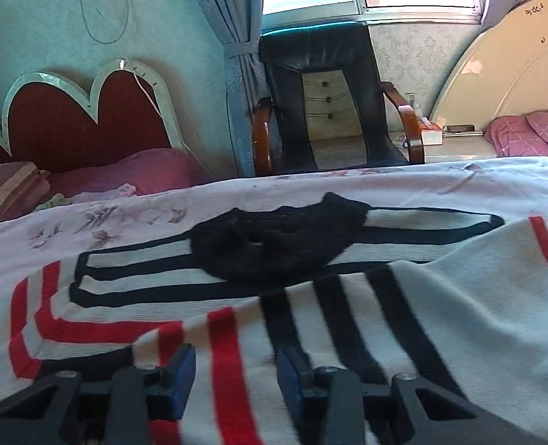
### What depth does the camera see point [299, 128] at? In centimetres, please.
Approximately 142.8 cm.

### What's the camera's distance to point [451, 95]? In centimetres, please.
Approximately 139.3 cm.

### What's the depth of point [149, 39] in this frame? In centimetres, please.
Approximately 143.8 cm.

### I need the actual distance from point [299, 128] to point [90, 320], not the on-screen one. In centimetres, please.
Approximately 128.2 cm.

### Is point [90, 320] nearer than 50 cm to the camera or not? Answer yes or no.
Yes.

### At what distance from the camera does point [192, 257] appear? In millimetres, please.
Approximately 314 mm.

